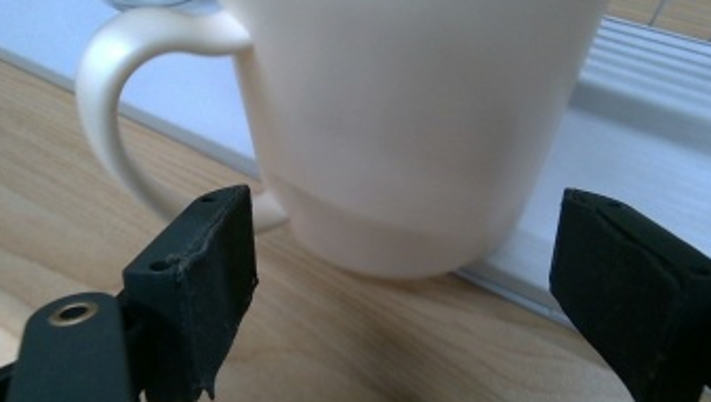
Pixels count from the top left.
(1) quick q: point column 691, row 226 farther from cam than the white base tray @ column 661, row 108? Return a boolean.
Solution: false
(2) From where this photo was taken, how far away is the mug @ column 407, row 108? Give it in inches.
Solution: approx. 3.4 in
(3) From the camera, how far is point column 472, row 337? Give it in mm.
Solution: approx. 139 mm
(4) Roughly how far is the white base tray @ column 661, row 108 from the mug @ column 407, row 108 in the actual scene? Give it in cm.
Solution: approx. 14.2 cm
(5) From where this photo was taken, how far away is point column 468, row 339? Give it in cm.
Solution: approx. 13.9 cm
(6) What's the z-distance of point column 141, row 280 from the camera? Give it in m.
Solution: approx. 0.068 m
